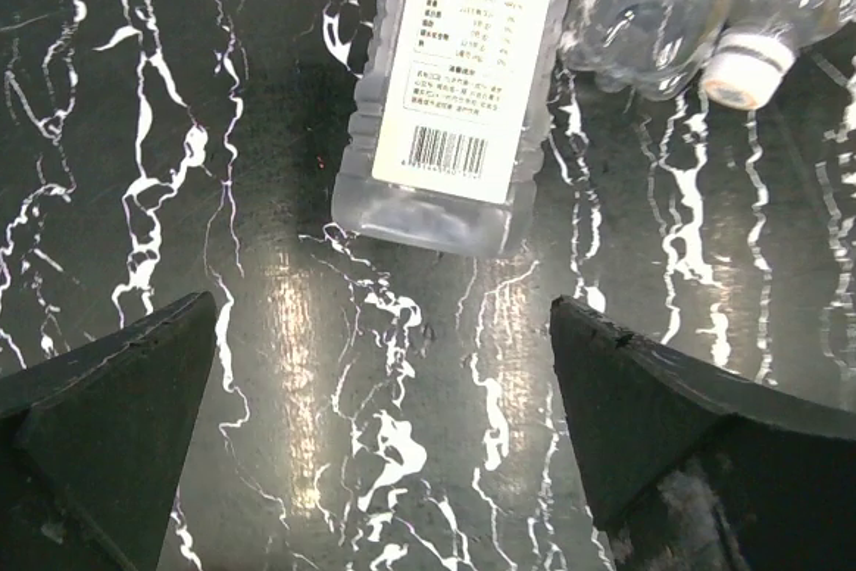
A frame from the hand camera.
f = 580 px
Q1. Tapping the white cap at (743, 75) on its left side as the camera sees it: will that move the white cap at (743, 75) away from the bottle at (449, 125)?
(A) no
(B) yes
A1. B

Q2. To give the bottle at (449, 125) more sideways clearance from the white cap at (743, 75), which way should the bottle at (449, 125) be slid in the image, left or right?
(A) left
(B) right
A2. A

